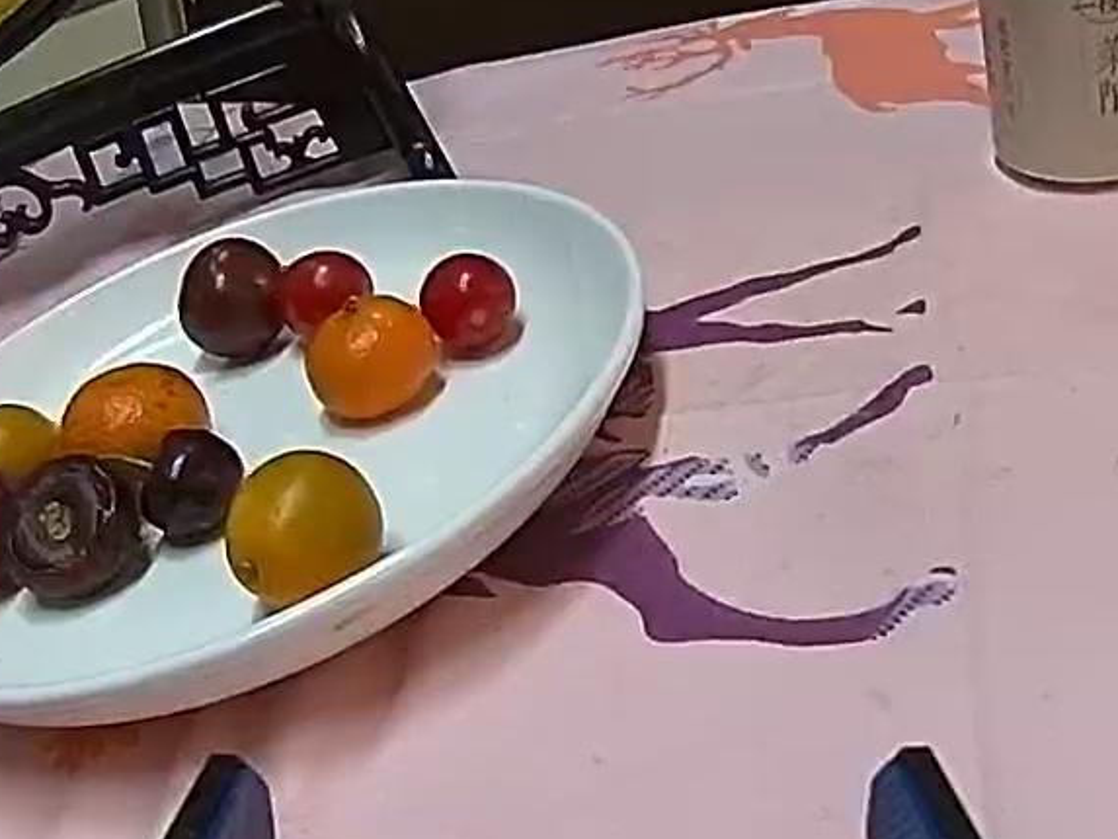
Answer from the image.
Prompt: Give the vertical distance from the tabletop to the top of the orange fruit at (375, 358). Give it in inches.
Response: Its top is 1.3 inches up.

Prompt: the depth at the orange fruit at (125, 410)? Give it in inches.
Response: I'd say 12.8 inches.

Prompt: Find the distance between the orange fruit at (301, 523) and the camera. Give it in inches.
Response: Somewhere near 10.3 inches.

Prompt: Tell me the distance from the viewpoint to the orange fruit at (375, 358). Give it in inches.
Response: Around 13.1 inches.

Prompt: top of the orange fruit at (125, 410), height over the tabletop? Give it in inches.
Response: Its top is 1.6 inches up.

